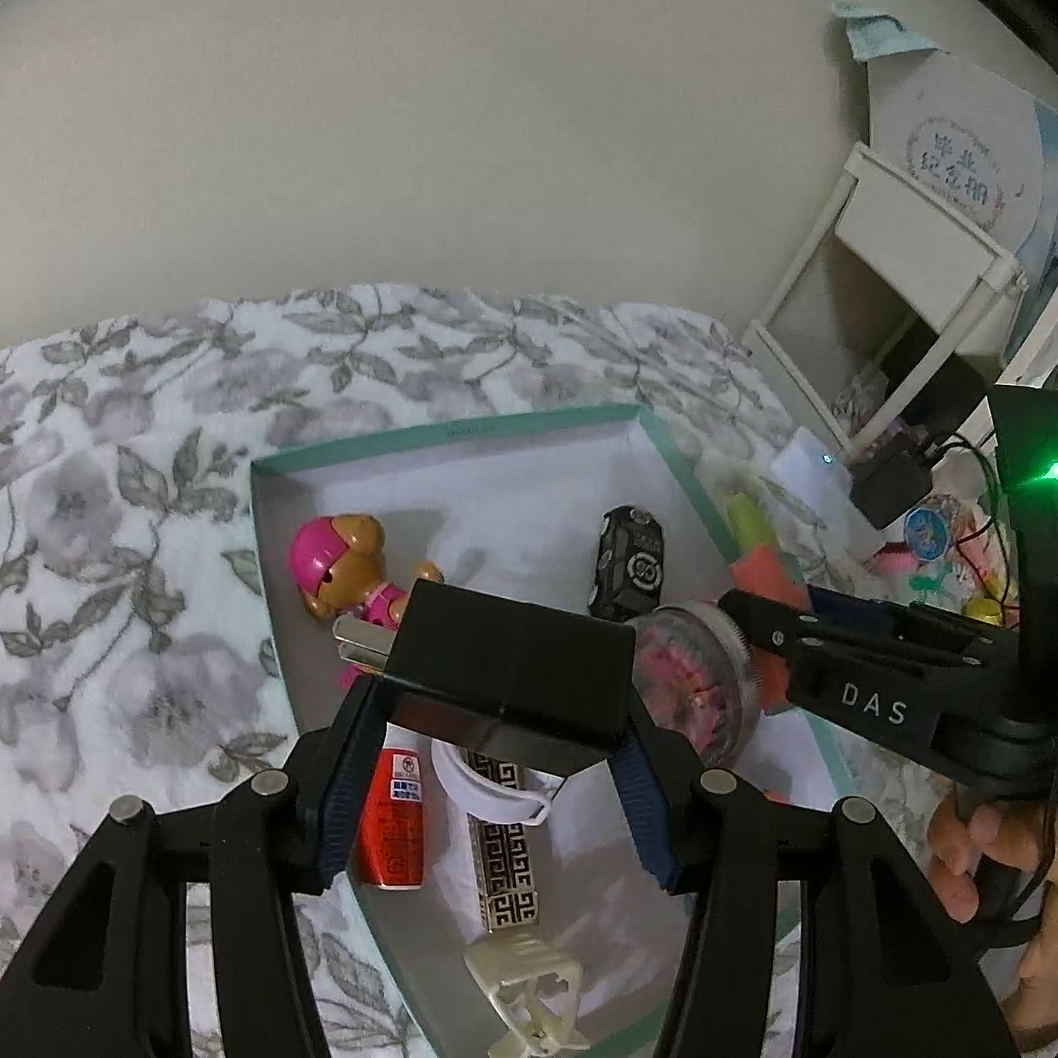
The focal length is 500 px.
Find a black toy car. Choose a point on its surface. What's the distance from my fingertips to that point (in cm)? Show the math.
Where the fingertips would meet: at (486, 689), depth ~ 13.1 cm
Black toy car: at (627, 574), depth ~ 22.4 cm
Ahead = object depth - fingertip depth = 22.4 - 13.1 = 9.3 cm
Right of the fingertips ~ 6.5 cm
Down from the fingertips ~ -2.8 cm
Distance = sqrt(ahead**2 + right**2 + down**2) = sqrt(9.3**2 + 6.5**2 + (-2.8)**2) = 11.7 cm
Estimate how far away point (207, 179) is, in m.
0.239
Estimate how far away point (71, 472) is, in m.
0.211
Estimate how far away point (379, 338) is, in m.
0.317
